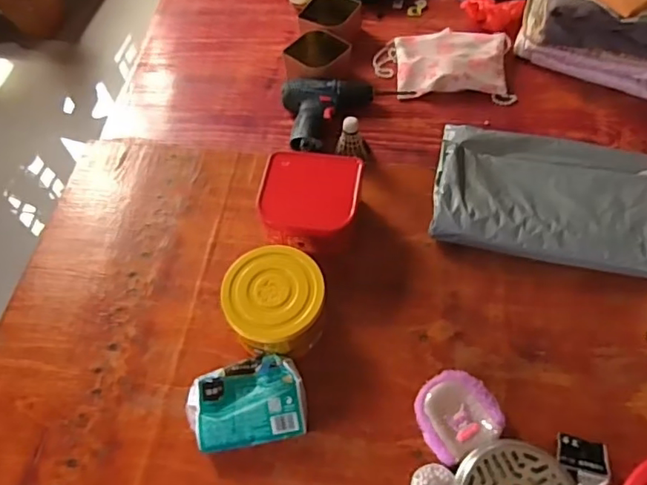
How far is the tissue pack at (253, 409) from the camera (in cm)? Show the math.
Edge pixels: (186, 416), (304, 389)
Real size ≈ 16.2 cm
Apparent size = sqrt((304 - 186)^2 + (416 - 389)^2) = 121 px
Focal length ≈ 560 px
Distance from the camera = focal length * real size / apparent size = 560 * 16.2 / 121 = 75.0 cm
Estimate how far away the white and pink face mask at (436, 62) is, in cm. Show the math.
Edge pixels: (371, 61), (505, 68)
Real size ≈ 25.5 cm
Apparent size = sqrt((505 - 371)^2 + (68 - 61)^2) = 134 px
Distance from the camera = focal length * real size / apparent size = 560 * 25.5 / 134 = 106.6 cm
